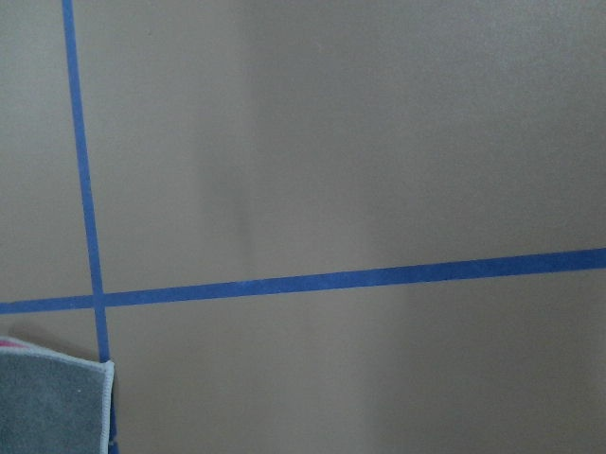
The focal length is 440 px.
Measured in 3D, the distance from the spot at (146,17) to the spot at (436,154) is 9.1 in.
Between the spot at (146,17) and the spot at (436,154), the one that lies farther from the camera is the spot at (146,17).
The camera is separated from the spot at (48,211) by 13.8 in.
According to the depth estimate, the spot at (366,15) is 10.3 in from the camera.
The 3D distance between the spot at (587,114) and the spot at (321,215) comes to 6.0 in.
